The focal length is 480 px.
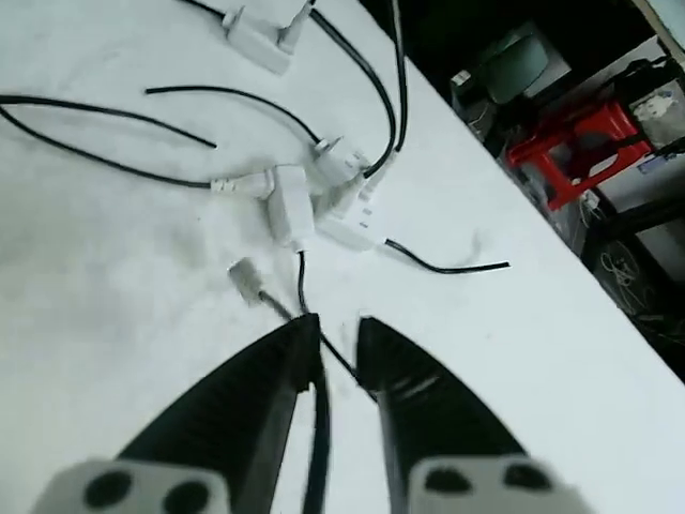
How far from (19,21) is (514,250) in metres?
0.438

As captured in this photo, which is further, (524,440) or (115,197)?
(524,440)

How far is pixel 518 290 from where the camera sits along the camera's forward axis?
469 millimetres

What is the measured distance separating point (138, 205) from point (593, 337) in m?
0.465

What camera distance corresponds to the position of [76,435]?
22.3 centimetres

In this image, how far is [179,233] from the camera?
0.944 feet

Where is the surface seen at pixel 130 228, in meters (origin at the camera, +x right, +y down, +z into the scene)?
(-0.115, -0.013, 0.272)

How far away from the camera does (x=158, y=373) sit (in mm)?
254

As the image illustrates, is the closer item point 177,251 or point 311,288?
point 177,251

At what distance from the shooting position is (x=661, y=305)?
197.1 centimetres

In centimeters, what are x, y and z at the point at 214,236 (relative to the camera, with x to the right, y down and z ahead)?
(-7.5, -0.9, 30.0)

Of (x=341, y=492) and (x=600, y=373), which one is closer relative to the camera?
(x=341, y=492)

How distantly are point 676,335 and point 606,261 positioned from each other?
0.341 meters

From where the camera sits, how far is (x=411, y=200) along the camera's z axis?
424 mm

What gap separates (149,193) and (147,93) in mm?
70

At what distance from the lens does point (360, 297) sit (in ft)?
1.152

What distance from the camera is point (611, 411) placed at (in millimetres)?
483
